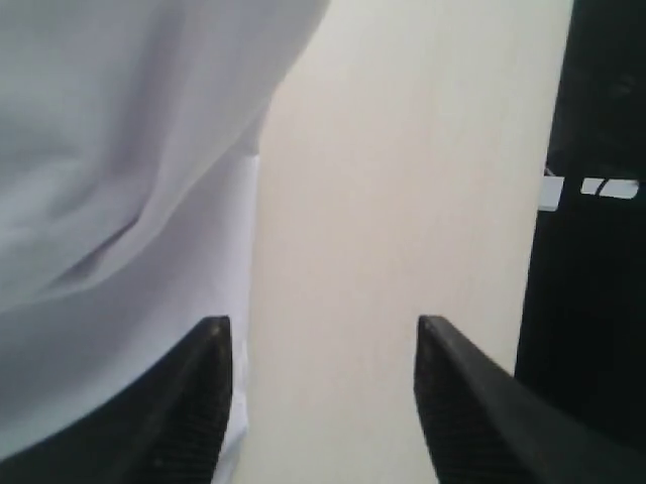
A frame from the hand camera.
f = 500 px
At what distance from the camera does pixel [219, 418] appear?
About 106 millimetres
depth from camera for pixel [438, 275]
About 254 millimetres
Calculate the distance from pixel [353, 292] to pixel [28, 376].
About 138 millimetres
How far are pixel [219, 418] and pixel [355, 265] from each other?
About 145 millimetres
What's the camera's distance to pixel [262, 64]?
About 237 millimetres
Pixel [28, 376] vs pixel [520, 267], which is nearer the lens?
Pixel [28, 376]
Estimate depth: pixel [353, 292].
About 242 millimetres
